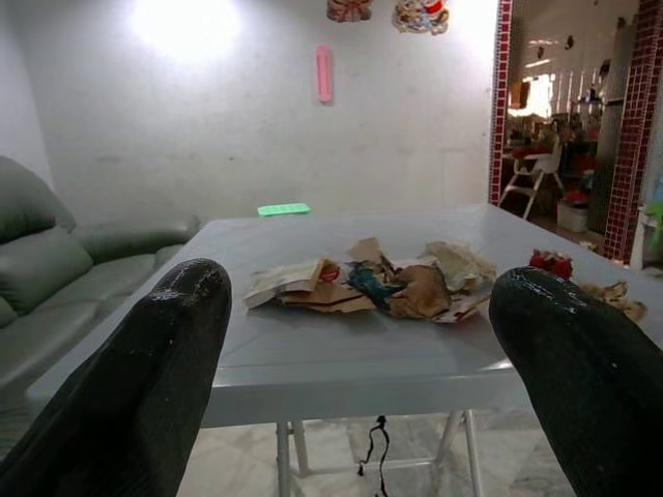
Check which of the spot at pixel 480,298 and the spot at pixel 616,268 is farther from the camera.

The spot at pixel 616,268 lies farther out.

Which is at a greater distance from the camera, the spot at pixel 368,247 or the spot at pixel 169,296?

The spot at pixel 368,247.

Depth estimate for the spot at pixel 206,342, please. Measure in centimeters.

It's 8.4cm away.

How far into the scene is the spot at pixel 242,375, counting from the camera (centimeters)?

39.4cm from the camera.

